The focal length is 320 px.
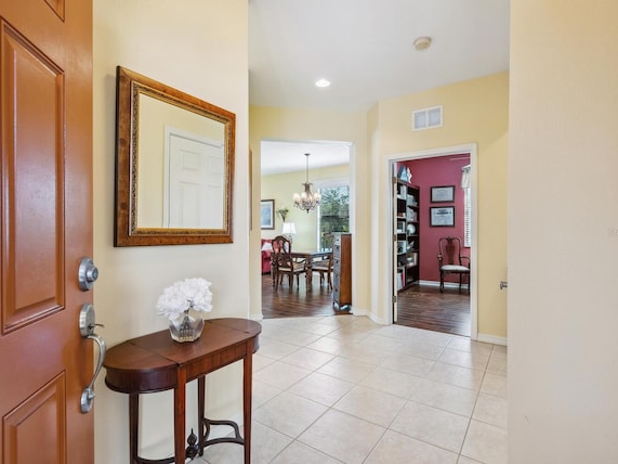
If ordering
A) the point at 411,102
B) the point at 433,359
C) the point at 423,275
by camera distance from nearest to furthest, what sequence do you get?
the point at 433,359 < the point at 411,102 < the point at 423,275

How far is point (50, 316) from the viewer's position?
73 centimetres

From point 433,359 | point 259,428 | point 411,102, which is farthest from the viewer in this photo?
point 411,102

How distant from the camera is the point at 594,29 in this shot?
0.95m

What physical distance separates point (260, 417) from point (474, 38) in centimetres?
344

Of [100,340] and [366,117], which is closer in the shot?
[100,340]

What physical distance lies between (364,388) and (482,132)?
114 inches

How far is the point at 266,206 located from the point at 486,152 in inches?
256

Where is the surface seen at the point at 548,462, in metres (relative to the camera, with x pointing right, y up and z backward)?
(0.78, -0.75, -1.05)

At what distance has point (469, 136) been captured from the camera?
3.57 m

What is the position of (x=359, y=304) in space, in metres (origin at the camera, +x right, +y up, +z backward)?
(0.72, -1.02, -4.52)

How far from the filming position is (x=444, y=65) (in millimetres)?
3233

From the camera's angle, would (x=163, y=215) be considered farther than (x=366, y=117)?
No

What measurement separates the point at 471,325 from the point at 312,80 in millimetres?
3258

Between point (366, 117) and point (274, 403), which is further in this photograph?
point (366, 117)

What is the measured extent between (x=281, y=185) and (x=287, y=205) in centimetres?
57

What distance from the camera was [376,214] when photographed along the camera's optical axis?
4227mm

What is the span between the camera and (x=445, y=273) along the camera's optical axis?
6.52 meters

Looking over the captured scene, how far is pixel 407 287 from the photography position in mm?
6502

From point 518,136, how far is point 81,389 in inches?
62.9

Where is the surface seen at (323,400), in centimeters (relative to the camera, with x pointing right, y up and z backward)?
(10, -121, -230)

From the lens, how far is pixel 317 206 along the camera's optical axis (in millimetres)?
7573

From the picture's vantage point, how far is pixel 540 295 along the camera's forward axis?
108 centimetres
